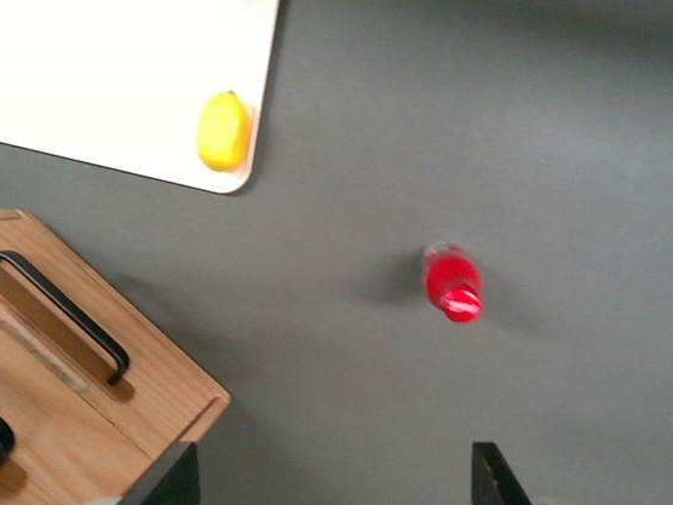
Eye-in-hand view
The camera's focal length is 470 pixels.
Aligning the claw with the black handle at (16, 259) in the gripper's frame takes 0.323 m left and 0.046 m up.
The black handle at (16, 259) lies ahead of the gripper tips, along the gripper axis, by 0.298 m.
